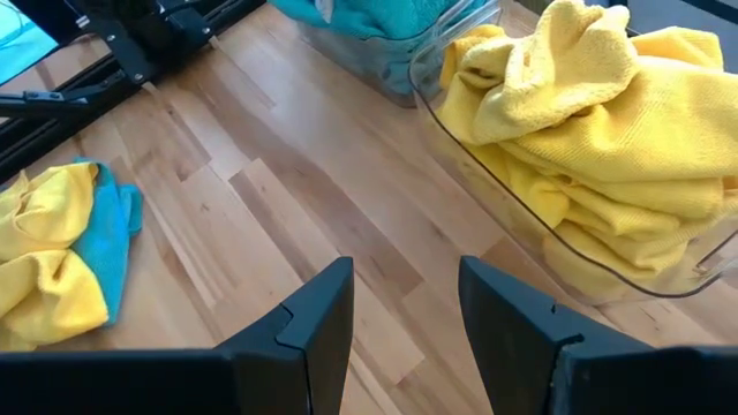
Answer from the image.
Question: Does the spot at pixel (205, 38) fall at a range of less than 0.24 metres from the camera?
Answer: No.

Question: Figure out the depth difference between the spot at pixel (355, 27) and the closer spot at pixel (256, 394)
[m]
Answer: 0.31

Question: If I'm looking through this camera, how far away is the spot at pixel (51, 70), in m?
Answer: 0.57

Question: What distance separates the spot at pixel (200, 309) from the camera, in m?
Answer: 0.37

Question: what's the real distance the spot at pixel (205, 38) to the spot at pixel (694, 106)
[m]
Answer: 0.54

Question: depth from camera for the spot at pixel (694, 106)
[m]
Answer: 0.23

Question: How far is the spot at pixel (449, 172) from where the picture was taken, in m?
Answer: 0.39

